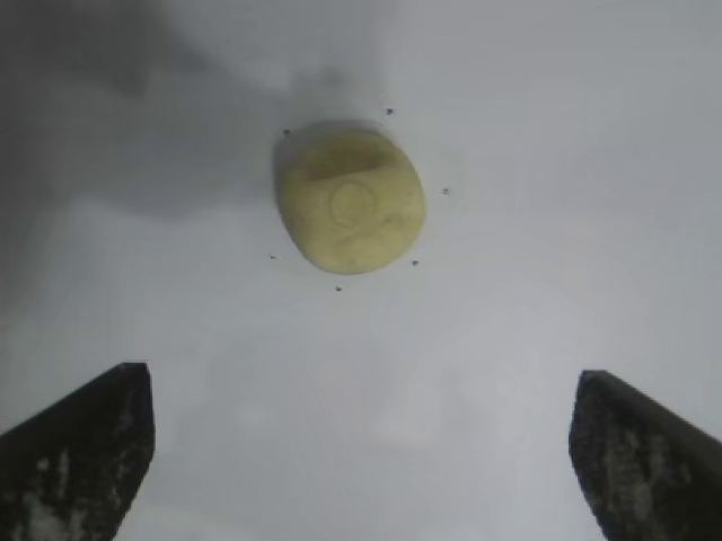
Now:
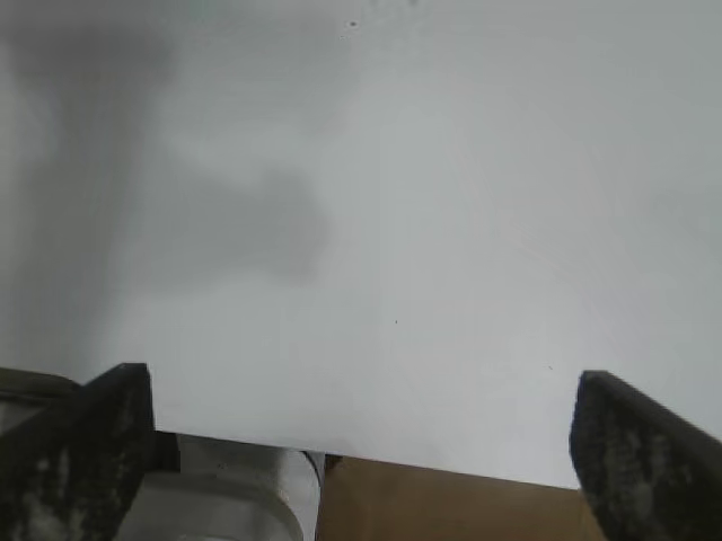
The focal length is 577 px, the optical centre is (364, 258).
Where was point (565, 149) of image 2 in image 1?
hidden
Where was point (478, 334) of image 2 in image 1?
out of view
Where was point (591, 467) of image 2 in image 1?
on the gripper
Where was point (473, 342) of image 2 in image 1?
out of view
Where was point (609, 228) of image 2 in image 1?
out of view
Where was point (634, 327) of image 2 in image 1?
out of view
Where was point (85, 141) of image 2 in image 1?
out of view
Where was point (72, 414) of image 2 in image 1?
on the gripper
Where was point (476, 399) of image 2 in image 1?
out of view
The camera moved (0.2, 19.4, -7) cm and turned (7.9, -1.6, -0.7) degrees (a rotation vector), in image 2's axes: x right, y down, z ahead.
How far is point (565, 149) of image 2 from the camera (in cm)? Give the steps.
Same point in image 1: hidden, so can't triangulate
Depth ≈ 32.3 cm
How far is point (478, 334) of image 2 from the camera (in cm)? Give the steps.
Same point in image 1: out of view, so can't triangulate
Depth ≈ 31.8 cm
